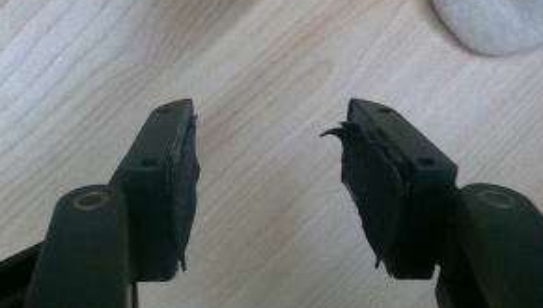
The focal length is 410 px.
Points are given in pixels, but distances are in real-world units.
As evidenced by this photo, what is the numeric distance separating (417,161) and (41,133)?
0.15 metres

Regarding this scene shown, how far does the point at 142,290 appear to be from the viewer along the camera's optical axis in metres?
0.18

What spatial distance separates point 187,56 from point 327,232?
0.323ft

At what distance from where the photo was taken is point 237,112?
0.577ft

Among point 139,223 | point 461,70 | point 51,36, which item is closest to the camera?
point 139,223

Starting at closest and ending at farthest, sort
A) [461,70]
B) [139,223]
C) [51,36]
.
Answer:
[139,223]
[51,36]
[461,70]

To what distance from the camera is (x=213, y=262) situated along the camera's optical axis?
17.8 centimetres

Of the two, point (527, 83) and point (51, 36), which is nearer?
point (51, 36)

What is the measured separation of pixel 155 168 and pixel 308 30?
4.79 inches

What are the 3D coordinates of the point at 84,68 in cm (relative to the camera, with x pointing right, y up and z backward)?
(-8.0, 3.7, -16.8)

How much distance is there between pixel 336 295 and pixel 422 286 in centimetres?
3.9

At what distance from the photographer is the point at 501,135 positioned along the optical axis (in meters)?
0.19

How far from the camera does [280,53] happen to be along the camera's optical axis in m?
0.18

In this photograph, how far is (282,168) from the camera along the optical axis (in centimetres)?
17.9

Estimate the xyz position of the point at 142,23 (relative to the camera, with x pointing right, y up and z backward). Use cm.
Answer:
(-5.6, 5.6, -16.9)

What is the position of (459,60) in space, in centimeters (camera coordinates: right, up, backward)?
(8.4, 4.2, -18.5)

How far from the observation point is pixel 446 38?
18.4cm

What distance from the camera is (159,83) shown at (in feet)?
0.56

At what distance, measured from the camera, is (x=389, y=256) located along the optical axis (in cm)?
8.6

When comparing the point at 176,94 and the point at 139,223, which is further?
the point at 176,94

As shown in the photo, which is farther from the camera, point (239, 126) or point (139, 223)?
point (239, 126)

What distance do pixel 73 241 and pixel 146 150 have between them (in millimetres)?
27

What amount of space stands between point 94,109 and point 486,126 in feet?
0.57
